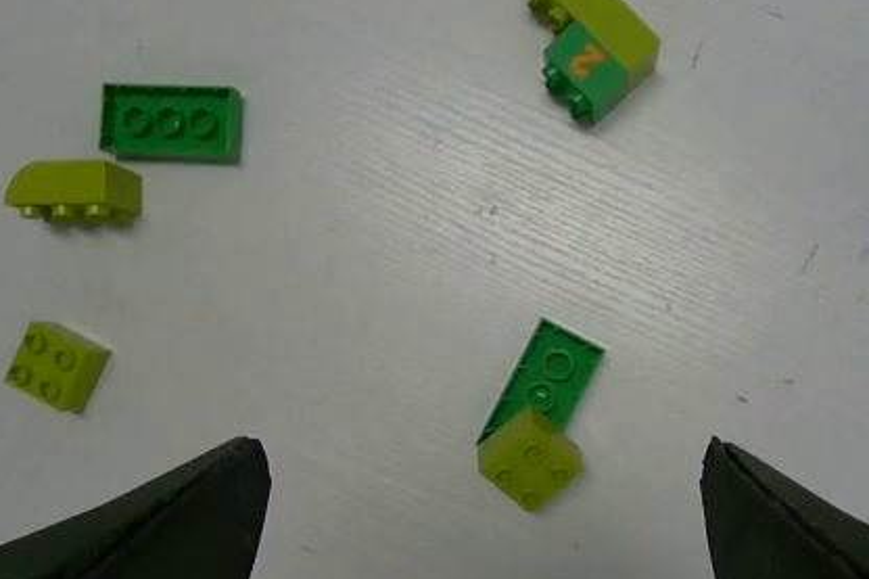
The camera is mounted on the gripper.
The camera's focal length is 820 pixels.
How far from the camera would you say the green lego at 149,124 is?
0.381 m.
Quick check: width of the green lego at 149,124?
0.034 m.
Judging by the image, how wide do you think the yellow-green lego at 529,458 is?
0.036 m.
